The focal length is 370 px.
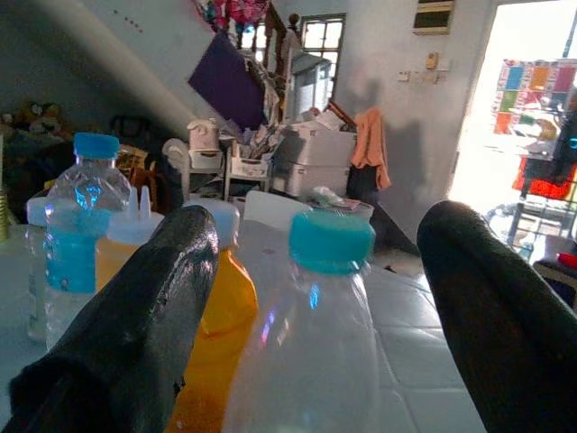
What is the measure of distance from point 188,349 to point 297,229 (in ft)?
0.19

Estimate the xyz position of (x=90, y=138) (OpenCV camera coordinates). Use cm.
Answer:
(-14.7, -5.4, 27.1)

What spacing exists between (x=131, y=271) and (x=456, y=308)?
0.07 m

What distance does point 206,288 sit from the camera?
8.4 cm

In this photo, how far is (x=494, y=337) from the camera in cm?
6.7

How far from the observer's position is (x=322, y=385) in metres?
0.12

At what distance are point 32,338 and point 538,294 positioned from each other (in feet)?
1.38

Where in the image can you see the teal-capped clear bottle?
(306, 353)

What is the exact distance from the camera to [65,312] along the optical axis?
285 millimetres

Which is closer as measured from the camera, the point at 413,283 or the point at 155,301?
the point at 155,301

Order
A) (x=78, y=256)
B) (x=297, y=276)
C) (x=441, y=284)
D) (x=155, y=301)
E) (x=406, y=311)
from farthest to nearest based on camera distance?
1. (x=406, y=311)
2. (x=78, y=256)
3. (x=297, y=276)
4. (x=441, y=284)
5. (x=155, y=301)

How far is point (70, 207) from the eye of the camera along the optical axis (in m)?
0.27

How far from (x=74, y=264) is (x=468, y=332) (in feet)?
0.91

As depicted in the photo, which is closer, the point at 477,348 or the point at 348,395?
the point at 477,348

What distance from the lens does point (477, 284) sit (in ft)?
0.23

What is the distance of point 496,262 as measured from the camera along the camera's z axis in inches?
2.75

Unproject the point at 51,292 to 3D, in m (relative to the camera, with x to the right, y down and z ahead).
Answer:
(-0.183, 0.063, 0.282)

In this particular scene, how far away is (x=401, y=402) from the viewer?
0.34 meters
